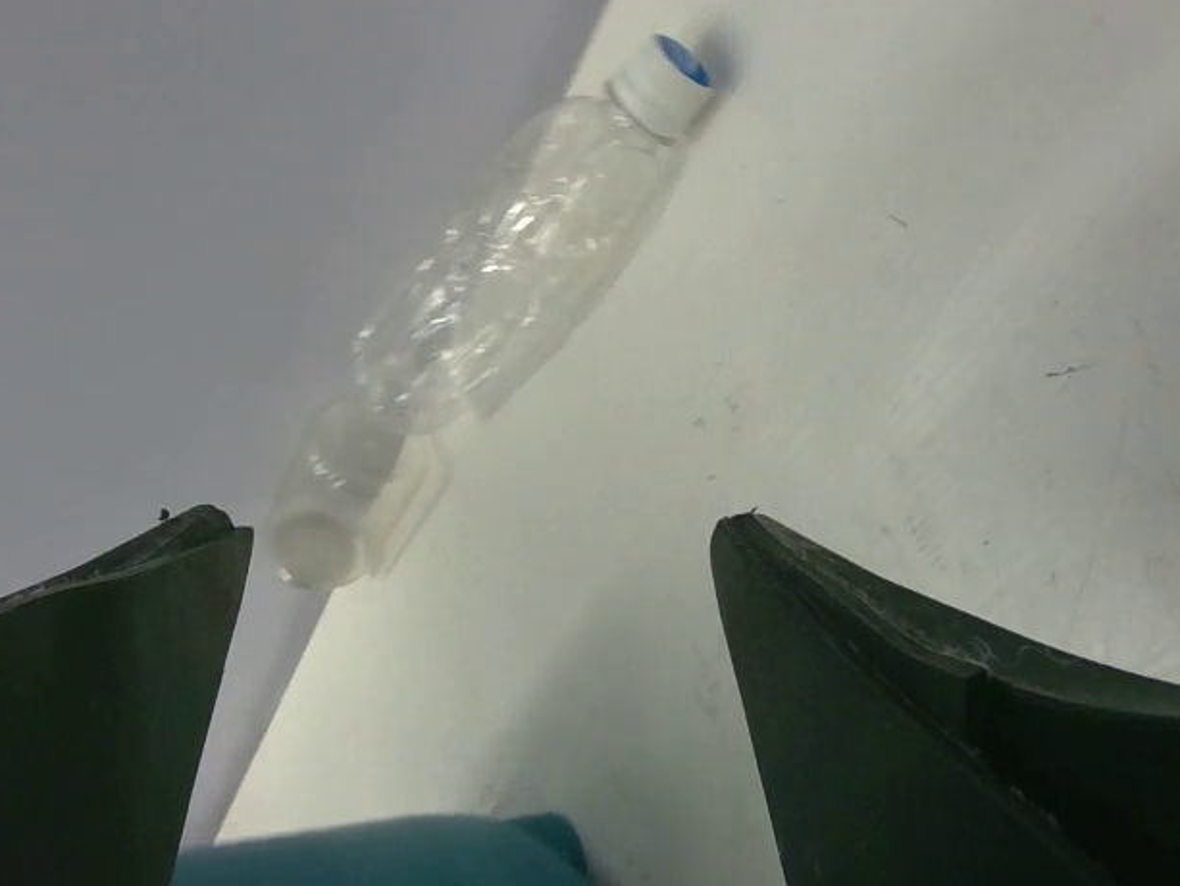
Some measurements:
The bottle near (543, 239) vs the white cap near (661, 87): smaller in real life is the white cap.
Along the image's vertical axis, the white cap near (661, 87) is displaced from the bottle near (543, 239) in this direction: up.
